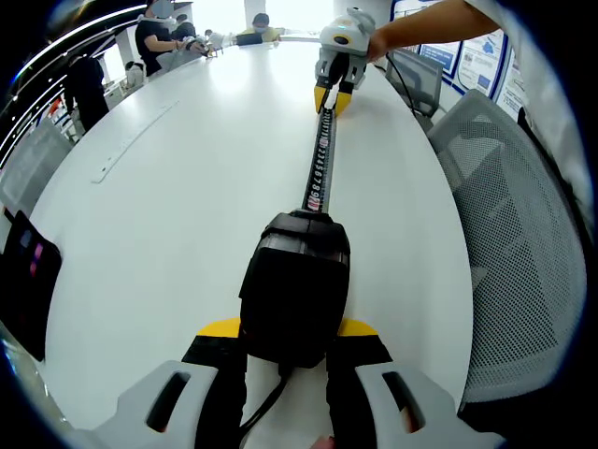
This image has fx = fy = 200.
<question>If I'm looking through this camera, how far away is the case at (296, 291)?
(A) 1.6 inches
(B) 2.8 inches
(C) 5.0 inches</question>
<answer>(B) 2.8 inches</answer>
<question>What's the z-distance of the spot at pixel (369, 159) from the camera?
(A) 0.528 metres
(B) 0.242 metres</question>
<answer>(B) 0.242 metres</answer>
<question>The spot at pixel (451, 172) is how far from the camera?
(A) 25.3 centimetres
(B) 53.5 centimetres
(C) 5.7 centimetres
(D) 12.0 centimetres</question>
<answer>(A) 25.3 centimetres</answer>
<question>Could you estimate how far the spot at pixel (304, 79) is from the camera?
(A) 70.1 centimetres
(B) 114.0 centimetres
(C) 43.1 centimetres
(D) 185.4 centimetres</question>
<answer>(C) 43.1 centimetres</answer>
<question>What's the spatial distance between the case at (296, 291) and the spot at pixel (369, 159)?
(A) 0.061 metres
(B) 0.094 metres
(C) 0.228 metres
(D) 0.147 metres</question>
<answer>(C) 0.228 metres</answer>
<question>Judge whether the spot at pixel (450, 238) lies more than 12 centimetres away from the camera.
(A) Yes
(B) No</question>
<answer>(A) Yes</answer>
